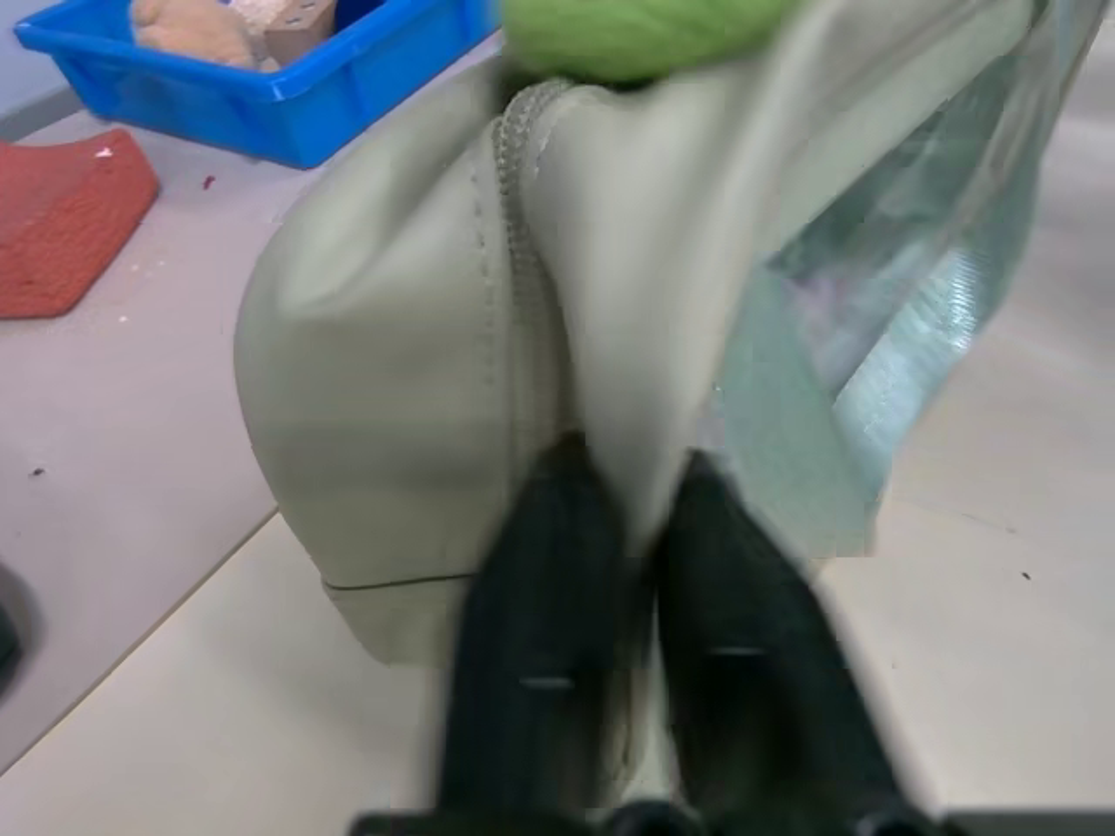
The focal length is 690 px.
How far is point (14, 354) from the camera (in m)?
0.33
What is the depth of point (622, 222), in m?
0.08
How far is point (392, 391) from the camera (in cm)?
9.7
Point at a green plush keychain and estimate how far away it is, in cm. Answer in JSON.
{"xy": [617, 42], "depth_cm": 8.6}
